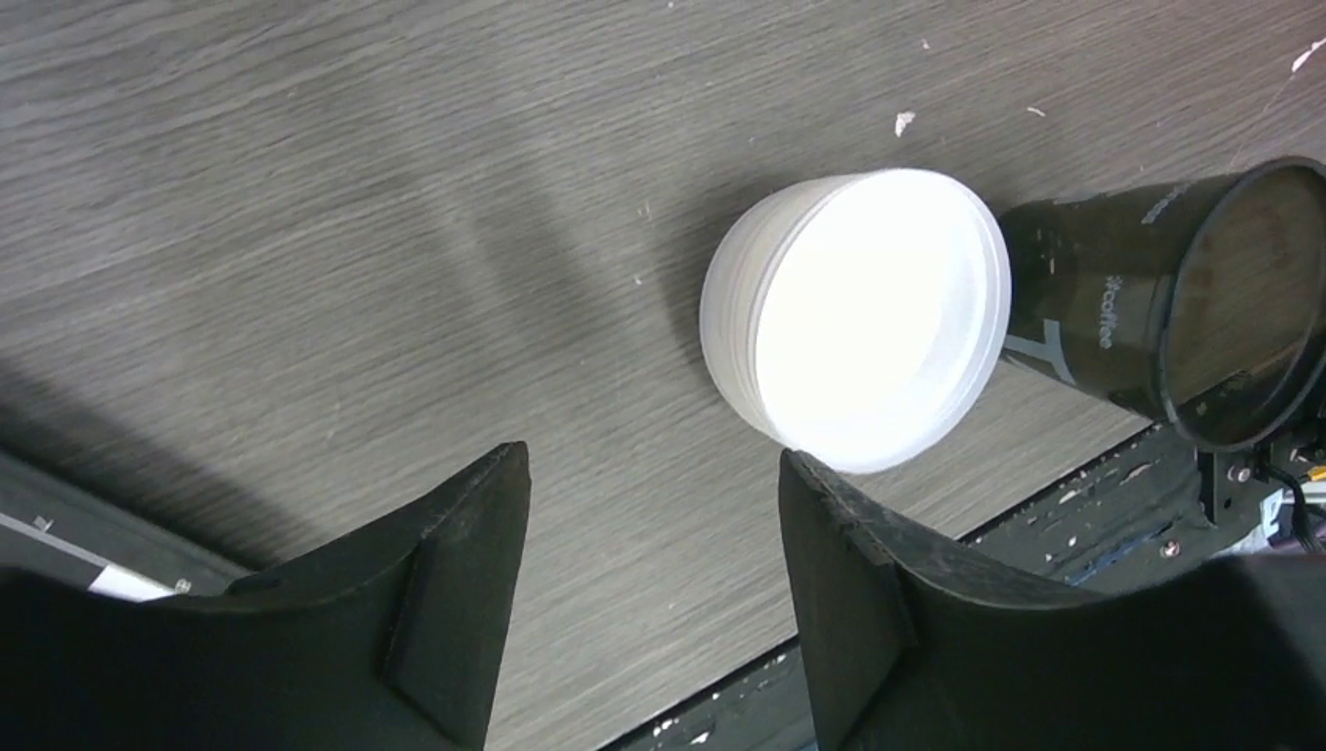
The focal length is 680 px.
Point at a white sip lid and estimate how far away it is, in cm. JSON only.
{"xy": [859, 288], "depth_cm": 19.1}
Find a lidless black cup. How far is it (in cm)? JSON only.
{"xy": [1167, 316], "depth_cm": 18.7}
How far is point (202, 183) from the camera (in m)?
0.177
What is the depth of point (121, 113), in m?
0.167
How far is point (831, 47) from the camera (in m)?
0.230
